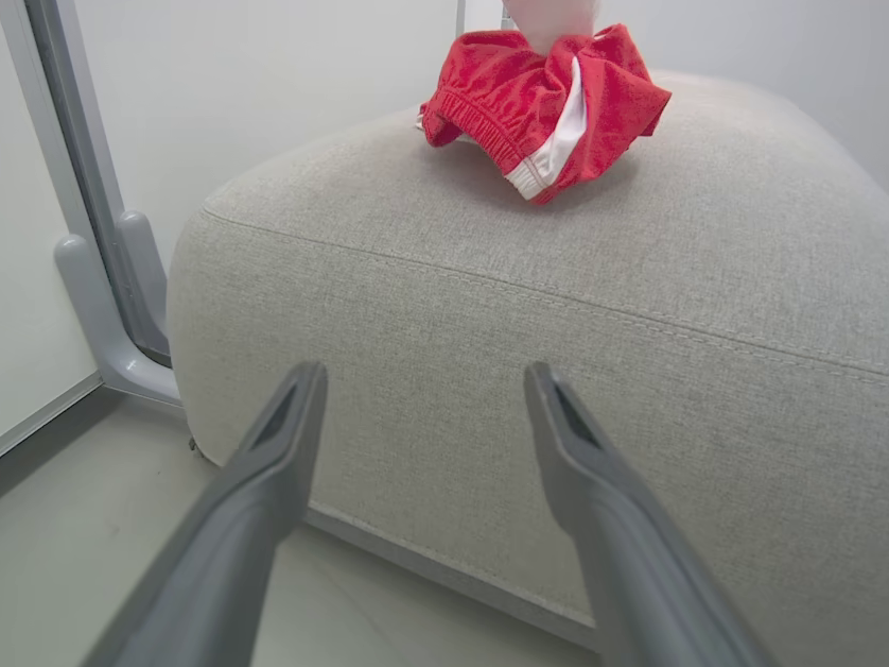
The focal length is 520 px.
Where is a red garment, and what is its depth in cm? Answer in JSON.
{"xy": [553, 109], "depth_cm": 29.0}
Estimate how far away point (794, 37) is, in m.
1.020
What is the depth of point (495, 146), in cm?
29.8
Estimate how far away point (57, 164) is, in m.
0.514
